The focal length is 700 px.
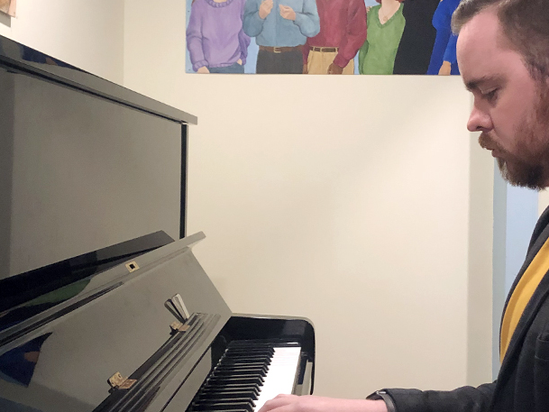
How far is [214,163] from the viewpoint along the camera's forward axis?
300cm

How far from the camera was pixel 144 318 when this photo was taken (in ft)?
4.31

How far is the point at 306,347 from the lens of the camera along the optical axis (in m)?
1.88

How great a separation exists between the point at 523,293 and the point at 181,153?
1.00 meters

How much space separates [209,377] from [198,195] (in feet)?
5.13

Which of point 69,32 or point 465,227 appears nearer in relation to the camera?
point 69,32

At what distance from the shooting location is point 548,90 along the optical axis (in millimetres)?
1029

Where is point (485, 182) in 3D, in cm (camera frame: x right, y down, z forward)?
(88, -10, 294)

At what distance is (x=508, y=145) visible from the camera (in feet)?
3.51

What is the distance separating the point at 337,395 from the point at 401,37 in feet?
5.05

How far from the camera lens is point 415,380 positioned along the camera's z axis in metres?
2.96

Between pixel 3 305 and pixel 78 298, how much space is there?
0.59 feet

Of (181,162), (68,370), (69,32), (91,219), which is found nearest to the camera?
(68,370)

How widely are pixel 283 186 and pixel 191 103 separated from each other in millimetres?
527

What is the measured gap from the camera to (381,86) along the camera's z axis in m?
2.96

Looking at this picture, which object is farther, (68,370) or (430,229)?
(430,229)

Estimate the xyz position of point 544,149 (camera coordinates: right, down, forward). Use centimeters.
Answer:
(41, -8, 105)

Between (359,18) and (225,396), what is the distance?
201cm

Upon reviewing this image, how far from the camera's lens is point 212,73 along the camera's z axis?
2990 millimetres

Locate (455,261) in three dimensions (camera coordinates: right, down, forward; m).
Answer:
(0.77, 0.24, 2.96)

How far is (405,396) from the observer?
1322mm

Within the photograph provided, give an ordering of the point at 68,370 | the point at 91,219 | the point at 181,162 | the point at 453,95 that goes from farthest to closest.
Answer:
the point at 453,95 → the point at 181,162 → the point at 91,219 → the point at 68,370

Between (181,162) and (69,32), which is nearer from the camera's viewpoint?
(181,162)
